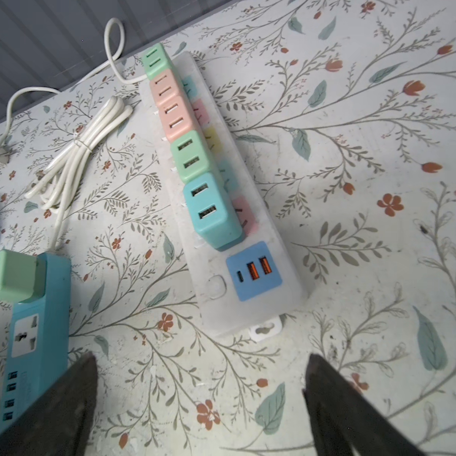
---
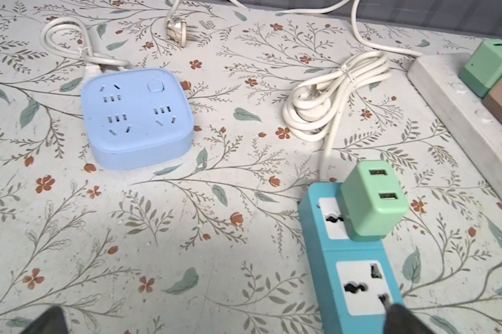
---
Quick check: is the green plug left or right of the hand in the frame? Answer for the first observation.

left

